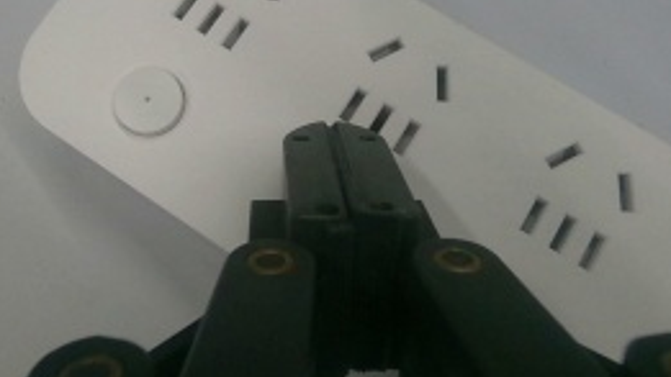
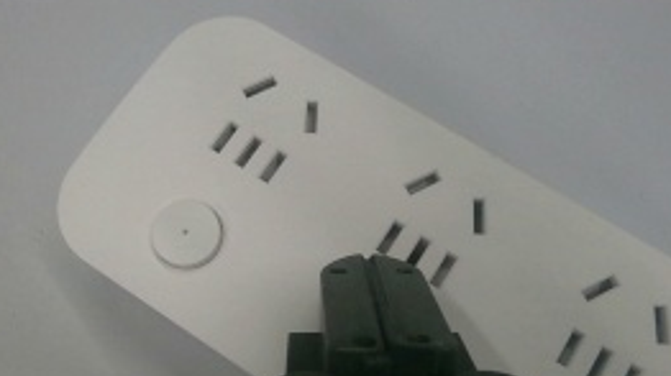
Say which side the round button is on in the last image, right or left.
Left
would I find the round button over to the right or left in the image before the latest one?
Left
